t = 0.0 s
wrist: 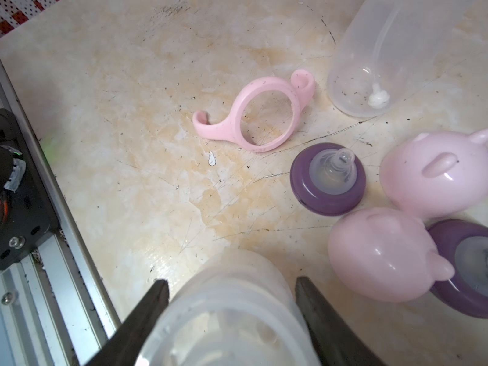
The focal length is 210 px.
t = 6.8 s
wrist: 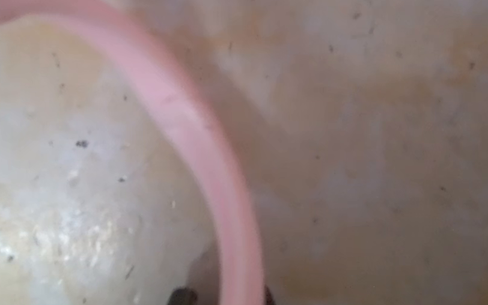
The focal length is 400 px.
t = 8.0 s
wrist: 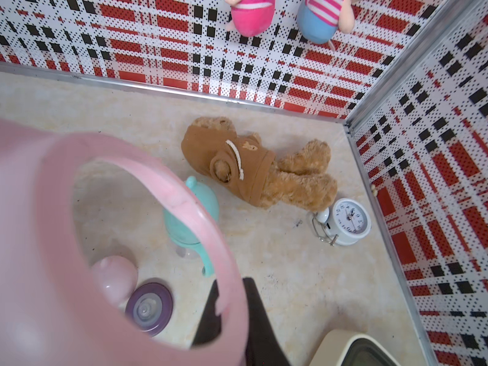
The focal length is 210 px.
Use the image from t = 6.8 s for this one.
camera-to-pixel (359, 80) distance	9.4 centimeters
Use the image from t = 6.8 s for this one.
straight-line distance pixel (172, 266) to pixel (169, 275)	0.2 centimeters
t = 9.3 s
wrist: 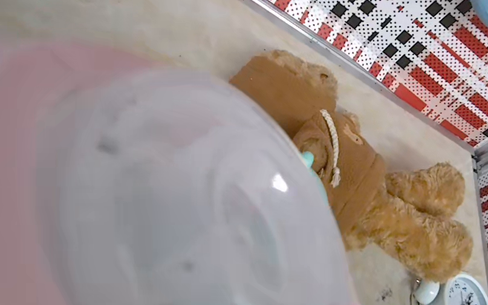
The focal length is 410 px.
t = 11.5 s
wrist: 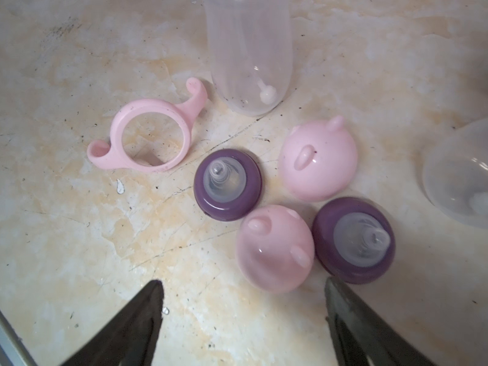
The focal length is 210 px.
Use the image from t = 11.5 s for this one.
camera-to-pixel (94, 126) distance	24.2 centimeters
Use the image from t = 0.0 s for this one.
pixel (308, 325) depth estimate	8.3 centimeters
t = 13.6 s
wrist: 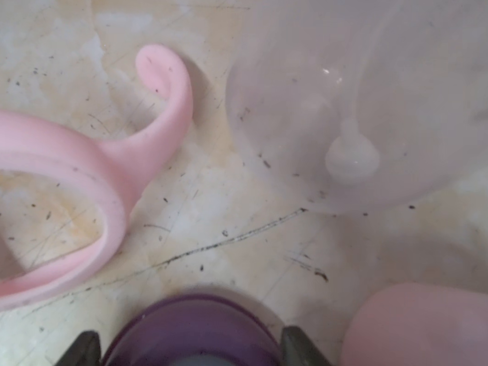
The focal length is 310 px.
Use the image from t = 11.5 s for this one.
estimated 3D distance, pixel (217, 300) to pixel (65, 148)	23.6 centimeters
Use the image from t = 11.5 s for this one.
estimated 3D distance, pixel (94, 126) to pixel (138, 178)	9.0 centimeters
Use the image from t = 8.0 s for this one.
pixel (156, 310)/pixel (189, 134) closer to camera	Pixel (156, 310)
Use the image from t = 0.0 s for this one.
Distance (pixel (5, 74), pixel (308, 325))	48.5 centimeters
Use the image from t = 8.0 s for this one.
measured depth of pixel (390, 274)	45.5 centimeters
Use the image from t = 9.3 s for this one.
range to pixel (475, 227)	60.1 centimeters
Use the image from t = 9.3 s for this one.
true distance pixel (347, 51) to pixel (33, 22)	43.7 centimeters
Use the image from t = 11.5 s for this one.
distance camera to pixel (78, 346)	18.7 centimeters
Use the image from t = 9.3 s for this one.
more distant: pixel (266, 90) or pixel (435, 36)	Pixel (435, 36)
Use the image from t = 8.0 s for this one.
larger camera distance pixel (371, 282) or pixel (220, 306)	Pixel (371, 282)
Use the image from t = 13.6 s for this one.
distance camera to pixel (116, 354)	9.2 centimeters
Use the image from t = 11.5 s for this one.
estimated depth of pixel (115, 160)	19.1 centimeters
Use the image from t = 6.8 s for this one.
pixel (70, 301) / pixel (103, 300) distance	0.8 centimeters
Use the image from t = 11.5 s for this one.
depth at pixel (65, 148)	23.8 centimeters
